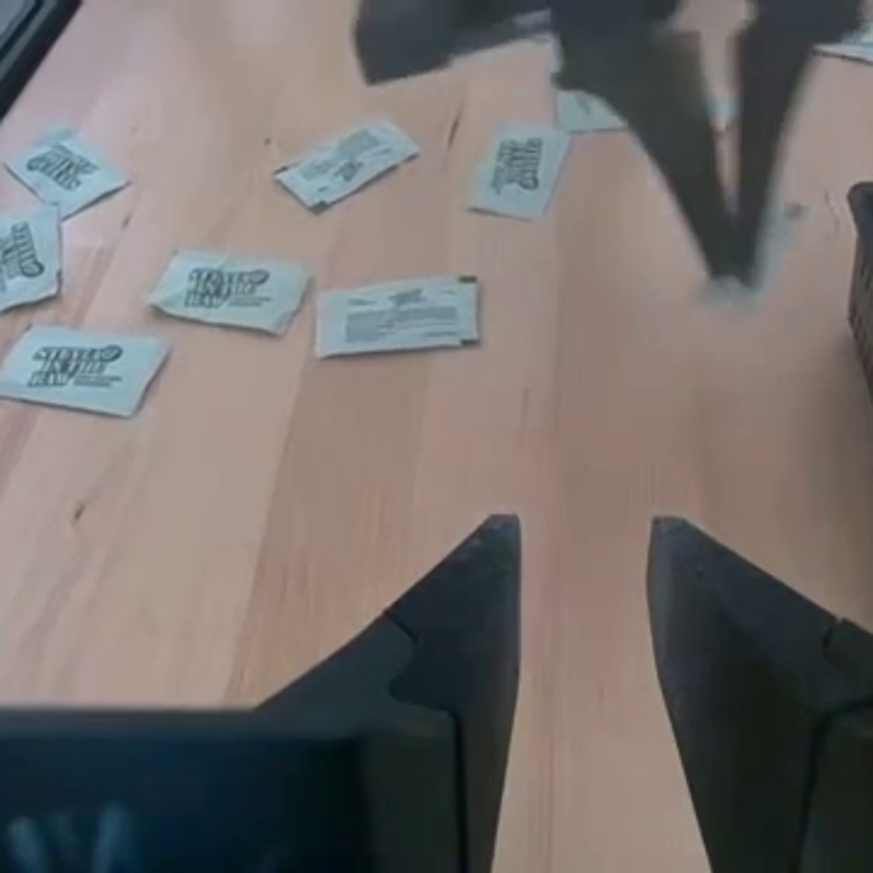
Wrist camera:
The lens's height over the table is 22 centimetres.
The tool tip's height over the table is 12 centimetres.
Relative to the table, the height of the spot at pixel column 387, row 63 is 11 centimetres.
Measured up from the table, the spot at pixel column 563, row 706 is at 0 centimetres.
